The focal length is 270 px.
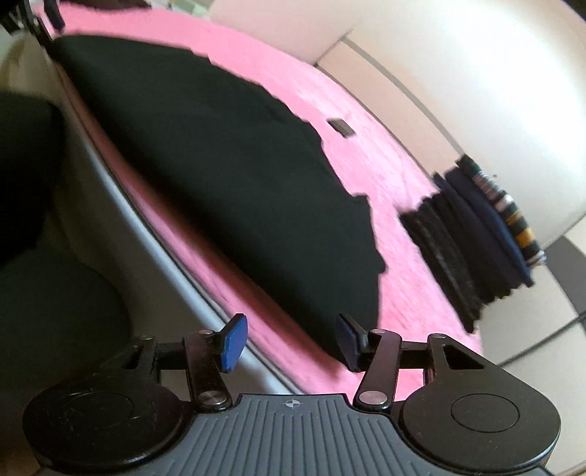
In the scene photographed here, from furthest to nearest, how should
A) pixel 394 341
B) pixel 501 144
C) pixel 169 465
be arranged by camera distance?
pixel 501 144
pixel 394 341
pixel 169 465

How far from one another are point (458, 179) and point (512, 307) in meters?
1.44

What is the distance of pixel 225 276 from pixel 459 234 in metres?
0.57

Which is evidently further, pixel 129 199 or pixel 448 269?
pixel 448 269

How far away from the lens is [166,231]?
0.20 meters

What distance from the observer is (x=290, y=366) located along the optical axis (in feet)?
0.67

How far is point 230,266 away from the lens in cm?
22.3

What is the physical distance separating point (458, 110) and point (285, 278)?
192.5cm

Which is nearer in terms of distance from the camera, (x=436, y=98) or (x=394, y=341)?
(x=394, y=341)

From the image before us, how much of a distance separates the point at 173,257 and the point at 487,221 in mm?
634

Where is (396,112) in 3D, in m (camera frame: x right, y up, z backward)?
(0.727, 1.001, -1.591)

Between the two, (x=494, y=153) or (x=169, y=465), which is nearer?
(x=169, y=465)

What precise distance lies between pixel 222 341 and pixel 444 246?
618mm

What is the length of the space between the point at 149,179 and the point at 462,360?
0.804 feet

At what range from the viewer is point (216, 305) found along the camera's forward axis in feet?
0.63

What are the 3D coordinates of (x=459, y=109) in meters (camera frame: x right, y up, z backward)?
(1.142, 1.008, -1.388)

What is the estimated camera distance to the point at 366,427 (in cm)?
4.8

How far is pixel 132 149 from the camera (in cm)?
19.8

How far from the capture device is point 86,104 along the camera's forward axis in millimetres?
190

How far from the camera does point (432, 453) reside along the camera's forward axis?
1.46 inches

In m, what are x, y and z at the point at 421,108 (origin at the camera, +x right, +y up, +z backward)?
(0.888, 1.020, -1.504)

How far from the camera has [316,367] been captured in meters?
0.22

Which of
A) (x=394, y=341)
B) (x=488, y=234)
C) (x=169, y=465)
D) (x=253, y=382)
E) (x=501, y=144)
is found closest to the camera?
(x=169, y=465)
